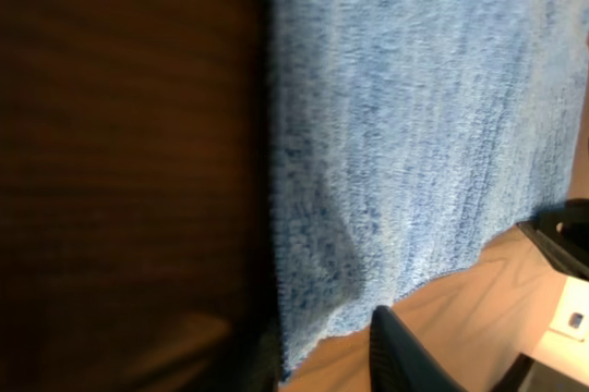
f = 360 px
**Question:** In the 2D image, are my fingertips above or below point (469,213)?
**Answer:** In the 2D image, the fingertips are below point (469,213).

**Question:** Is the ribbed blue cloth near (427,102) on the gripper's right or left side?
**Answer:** Right!

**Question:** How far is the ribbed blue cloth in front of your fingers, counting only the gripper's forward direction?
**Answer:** 0.051m.

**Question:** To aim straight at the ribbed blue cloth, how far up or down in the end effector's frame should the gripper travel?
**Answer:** Shift 0.048m up to line up.

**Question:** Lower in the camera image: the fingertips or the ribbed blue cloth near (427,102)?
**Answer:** In the camera image, the fingertips appear lower than the ribbed blue cloth near (427,102).

